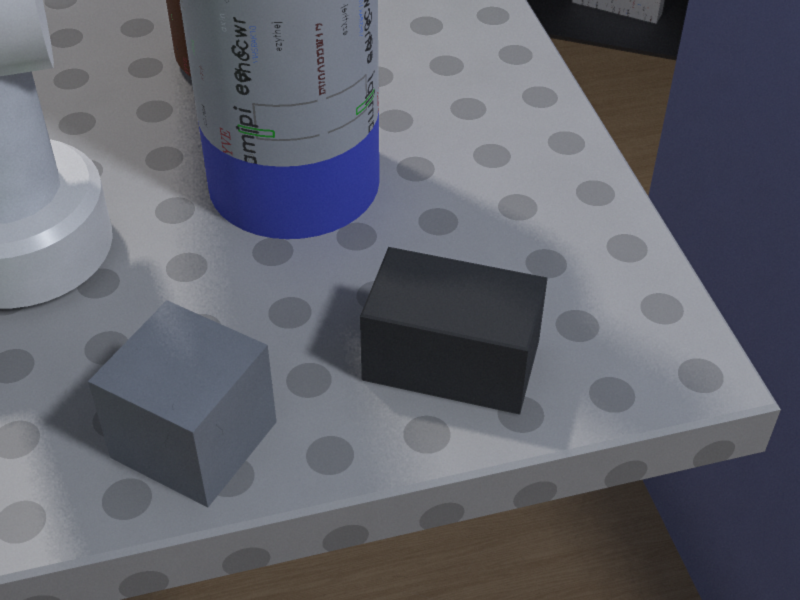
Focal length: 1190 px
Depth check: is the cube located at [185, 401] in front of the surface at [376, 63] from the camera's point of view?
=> yes
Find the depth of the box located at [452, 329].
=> 41.7 cm
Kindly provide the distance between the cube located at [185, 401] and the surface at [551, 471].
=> 13.6 cm
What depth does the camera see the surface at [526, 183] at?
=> 52.7 cm
